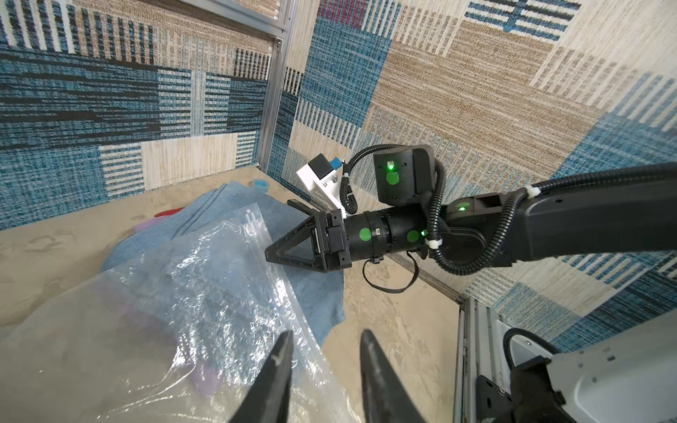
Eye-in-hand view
- How far in front of the end effector tip, along its axis, is the zip strip seen at x=255, y=230, in mm? Leave out the unit.
= 215
- Does aligning the hand with the zip strip seen at x=255, y=230 involve moving right?
= No
